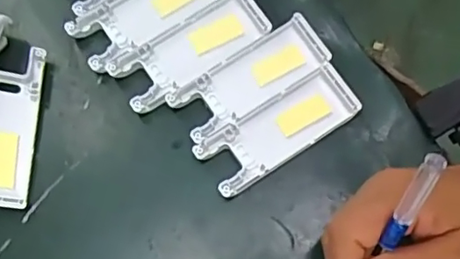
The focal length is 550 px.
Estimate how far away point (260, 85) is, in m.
0.35
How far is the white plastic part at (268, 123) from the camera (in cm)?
35.3
